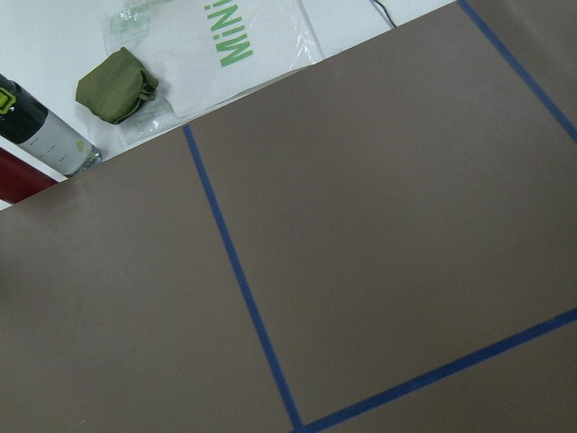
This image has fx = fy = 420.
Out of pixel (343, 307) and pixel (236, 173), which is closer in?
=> pixel (343, 307)
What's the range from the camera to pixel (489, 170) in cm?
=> 46.0
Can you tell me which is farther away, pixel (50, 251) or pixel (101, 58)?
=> pixel (101, 58)
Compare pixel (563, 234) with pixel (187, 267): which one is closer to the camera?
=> pixel (563, 234)
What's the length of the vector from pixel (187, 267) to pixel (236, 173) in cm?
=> 12.9
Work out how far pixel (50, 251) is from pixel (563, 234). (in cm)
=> 59.1
